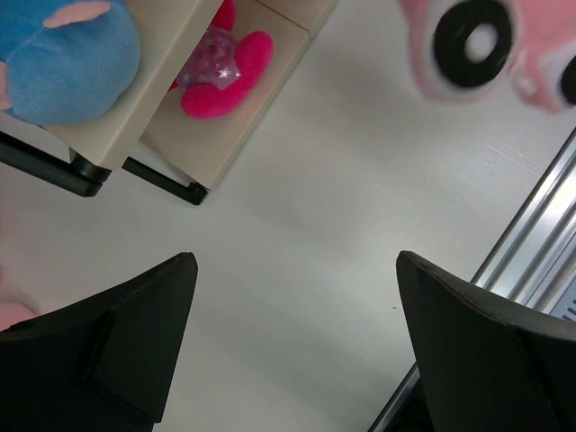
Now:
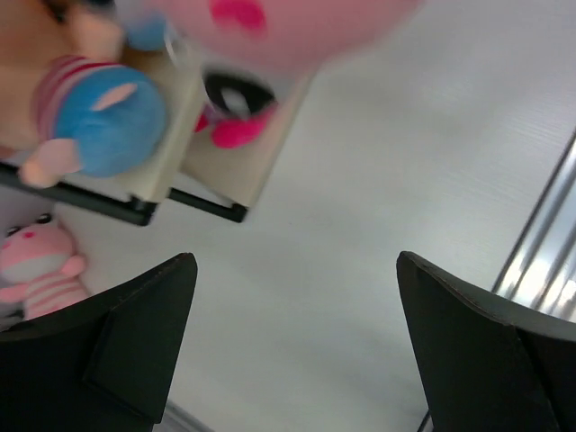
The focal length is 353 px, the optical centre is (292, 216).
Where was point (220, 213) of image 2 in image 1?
[177, 193]
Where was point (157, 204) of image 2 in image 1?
[109, 171]
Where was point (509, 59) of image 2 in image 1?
[503, 78]
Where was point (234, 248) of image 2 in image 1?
[187, 233]
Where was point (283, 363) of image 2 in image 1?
[228, 364]
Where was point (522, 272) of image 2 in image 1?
hidden
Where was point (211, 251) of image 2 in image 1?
[160, 233]
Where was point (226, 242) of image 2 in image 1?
[178, 225]
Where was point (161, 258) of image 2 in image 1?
[96, 234]
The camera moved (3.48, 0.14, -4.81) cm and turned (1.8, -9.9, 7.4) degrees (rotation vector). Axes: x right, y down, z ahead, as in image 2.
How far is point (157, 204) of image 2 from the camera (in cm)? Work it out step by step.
Same point in image 1: (109, 171)
Lens distortion: small
With the camera's turn undone = (109, 171) rotated by (-1.8, 9.9, -7.4) degrees = (178, 203)
Shift in x = 178 − 157 = 21 px
Pixels from centre = 178 − 292 = -114 px
Depth = (focal length × move right − pixels from centre × move ahead) ÷ shift = (353 × 3.48 − (-114) × (-4.81)) ÷ 21 = (1228.44 − 548.34) ÷ 21 = 680.1 ÷ 21 = 32.4 cm
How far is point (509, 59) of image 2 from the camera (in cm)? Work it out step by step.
Same point in image 1: (503, 78)
Lens distortion: small
With the camera's turn undone = (503, 78) rotated by (-1.8, 9.9, -7.4) degrees = (570, 41)
Shift in x = 570 − 509 = 61 px
Pixels from centre = 570 − 292 = 278 px
Depth = (focal length × move right − pixels from centre × move ahead) ÷ shift = (353 × 3.48 − 278 × (-4.81)) ÷ 61 = (1228.44 − (-1337.18)) ÷ 61 = 2565.62 ÷ 61 = 42.1 cm
